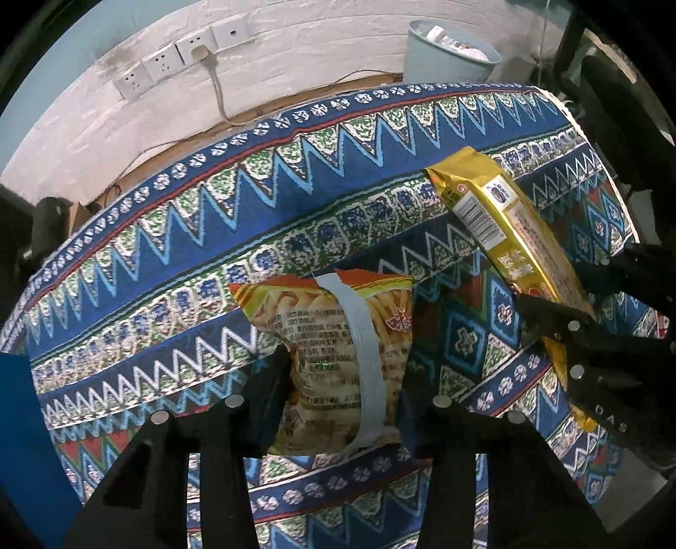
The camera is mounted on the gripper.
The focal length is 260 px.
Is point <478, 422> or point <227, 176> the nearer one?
Point <478, 422>
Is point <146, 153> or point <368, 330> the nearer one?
Point <368, 330>
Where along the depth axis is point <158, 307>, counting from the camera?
Around 5.0 in
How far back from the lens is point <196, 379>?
Around 4.9 in
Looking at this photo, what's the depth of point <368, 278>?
Around 4.3 in
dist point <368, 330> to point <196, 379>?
Around 4.1 in
